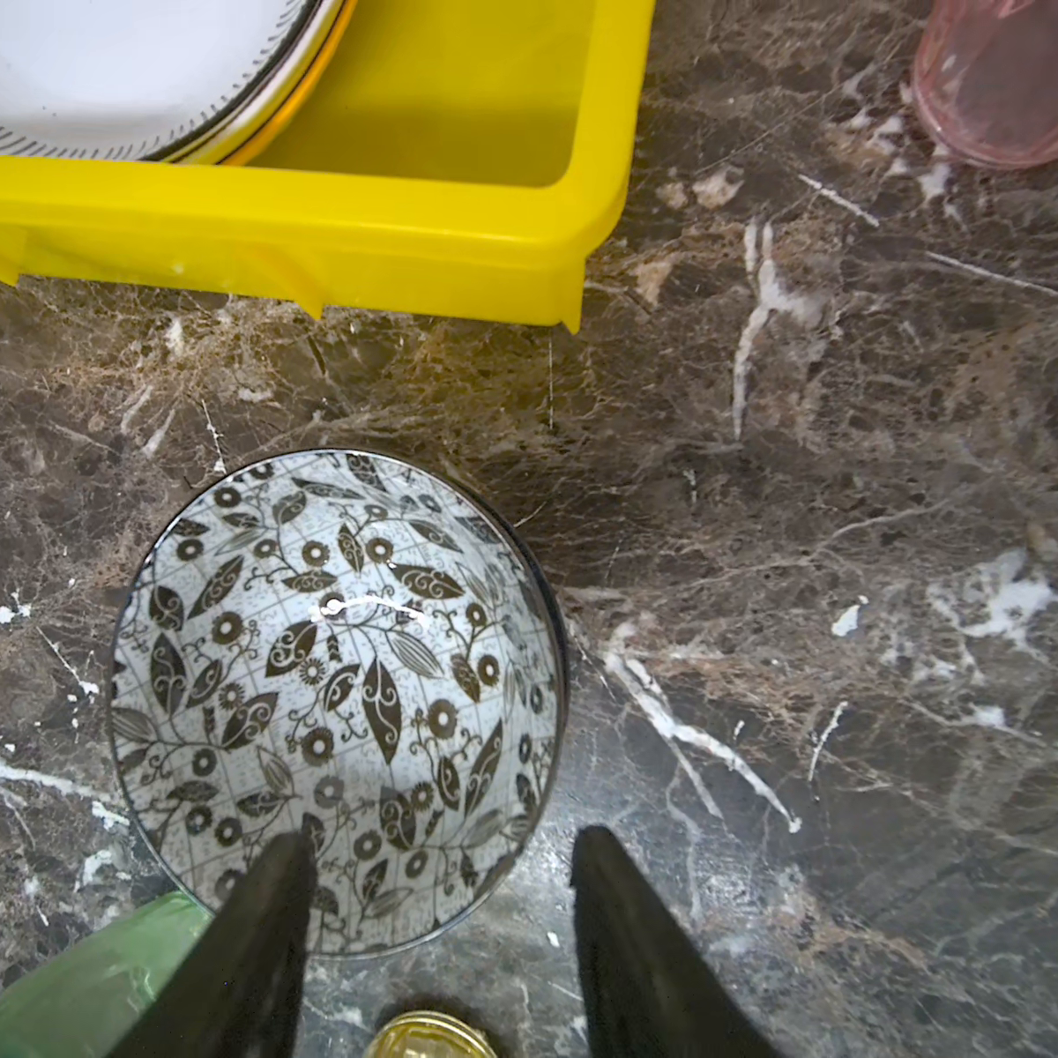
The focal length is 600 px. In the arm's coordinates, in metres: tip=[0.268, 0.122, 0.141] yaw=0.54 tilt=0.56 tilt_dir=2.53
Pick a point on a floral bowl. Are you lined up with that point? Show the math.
Floral bowl: pixel (339, 648)
Going straight down, the gripper lands at: (500, 730)
Error right in the picture ≈ -0.056 m
Error up in the picture ≈ 0.016 m
Picture right, in the arm's axes = (cos(yaw), sin(yaw)) = (cos(0.54), sin(0.54)) = (0.858, 0.514)
Picture up, in the arm's axes = (-sin(yaw), cos(yaw)) = (-0.514, 0.858)
Move = error right × picture right + error up × picture up = -0.056 × (0.858, 0.514) + 0.016 × (-0.514, 0.858) = (-0.056, -0.015) m
Target = tip + move = (0.268, 0.122) + (-0.056, -0.015) = (0.212, 0.107) m
Length of the move = √((-0.056)² + (-0.015)²) = 0.058 m
Lined up (within 0.02 m)? 0.058 ≥ 0.02, so no
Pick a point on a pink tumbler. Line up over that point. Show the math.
Pink tumbler: pixel (1033, 75)
Going straight down, the gripper lands at: (500, 730)
Error right in the picture ≈ 0.141 m
Error up in the picture ≈ 0.163 m
Picture right, in the arm's axes = (cos(yaw), sin(yaw)) = (cos(0.54), sin(0.54)) = (0.858, 0.514)
Picture up, in the arm's axes = (-sin(yaw), cos(yaw)) = (-0.514, 0.858)
Move = error right × picture right + error up × picture up = 0.141 × (0.858, 0.514) + 0.163 × (-0.514, 0.858) = (0.037, 0.212) m
Target = tip + move = (0.268, 0.122) + (0.037, 0.212) = (0.305, 0.334) m
Length of the move = √(0.037² + 0.212²) = 0.215 m
Lined up before the move (within 0.02 m)? 0.215 ≥ 0.02, so no
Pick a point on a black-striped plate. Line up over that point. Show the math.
Black-striped plate: pixel (40, 78)
Going straight down, the gripper lands at: (500, 730)
Error right in the picture ≈ -0.186 m
Error up in the picture ≈ 0.223 m
Picture right, in the arm's axes = (cos(yaw), sin(yaw)) = (cos(0.54), sin(0.54)) = (0.858, 0.514)
Picture up, in the arm's axes = (-sin(yaw), cos(yaw)) = (-0.514, 0.858)
Move = error right × picture right + error up × picture up = -0.186 × (0.858, 0.514) + 0.223 × (-0.514, 0.858) = (-0.274, 0.096) m
Target = tip + move = (0.268, 0.122) + (-0.274, 0.096) = (-0.006, 0.218) m
Length of the move = √((-0.274)² + 0.096²) = 0.290 m
Lined up before the move (within 0.02 m)? 0.290 ≥ 0.02, so no
